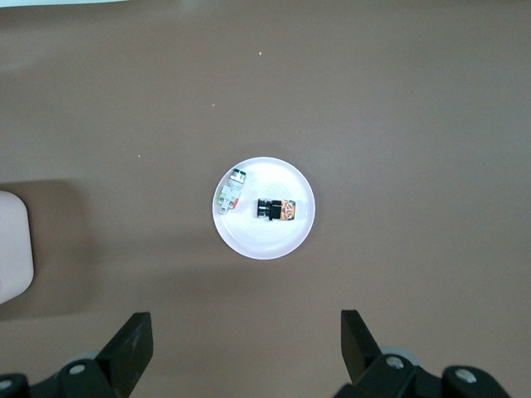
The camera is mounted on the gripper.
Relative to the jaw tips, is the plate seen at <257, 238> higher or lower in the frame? higher
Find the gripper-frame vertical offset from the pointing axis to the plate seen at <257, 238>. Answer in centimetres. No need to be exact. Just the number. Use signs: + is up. -6
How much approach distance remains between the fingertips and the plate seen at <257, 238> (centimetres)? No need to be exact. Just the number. 43
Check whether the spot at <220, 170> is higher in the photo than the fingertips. yes
